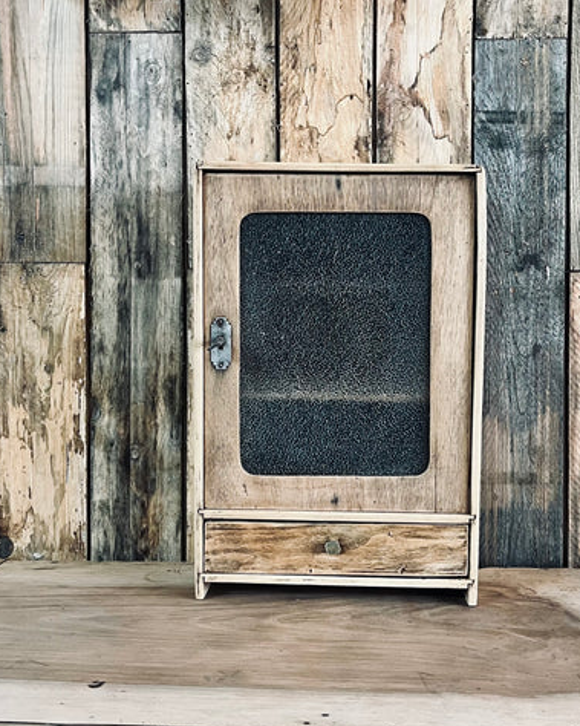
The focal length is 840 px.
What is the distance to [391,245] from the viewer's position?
1012 millimetres

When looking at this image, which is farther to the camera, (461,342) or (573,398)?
(573,398)

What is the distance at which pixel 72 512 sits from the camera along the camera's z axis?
1267 millimetres

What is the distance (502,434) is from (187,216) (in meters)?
0.56

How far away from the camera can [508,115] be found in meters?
1.18

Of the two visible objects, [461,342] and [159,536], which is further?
[159,536]

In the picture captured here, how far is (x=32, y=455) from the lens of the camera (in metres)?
1.27

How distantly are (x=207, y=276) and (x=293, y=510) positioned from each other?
30 centimetres

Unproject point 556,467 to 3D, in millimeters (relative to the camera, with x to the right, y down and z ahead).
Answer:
(388, 153, 1215)

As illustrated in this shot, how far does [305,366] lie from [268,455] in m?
0.12

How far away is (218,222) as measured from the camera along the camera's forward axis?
101 cm

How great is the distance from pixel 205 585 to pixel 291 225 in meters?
0.46

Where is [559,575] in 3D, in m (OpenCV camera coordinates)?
(0.38, 0.30, 1.17)

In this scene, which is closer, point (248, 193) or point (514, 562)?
point (248, 193)

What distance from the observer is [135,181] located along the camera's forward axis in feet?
4.01

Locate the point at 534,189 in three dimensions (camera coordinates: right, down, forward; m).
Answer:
(0.35, -0.25, 1.19)

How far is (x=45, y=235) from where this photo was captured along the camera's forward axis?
1239mm

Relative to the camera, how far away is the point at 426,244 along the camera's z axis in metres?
1.01

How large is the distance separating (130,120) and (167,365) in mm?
360

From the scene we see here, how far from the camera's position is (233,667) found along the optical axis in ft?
2.91

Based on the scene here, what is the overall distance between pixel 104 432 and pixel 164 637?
0.38 m
